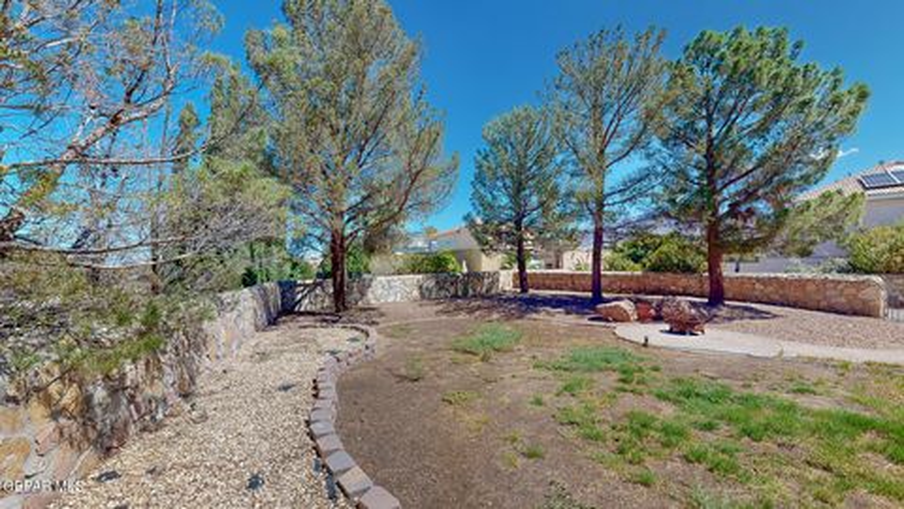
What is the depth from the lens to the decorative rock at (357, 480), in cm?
262.9
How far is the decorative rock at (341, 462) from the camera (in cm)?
287.7
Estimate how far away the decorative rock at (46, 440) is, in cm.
247.3
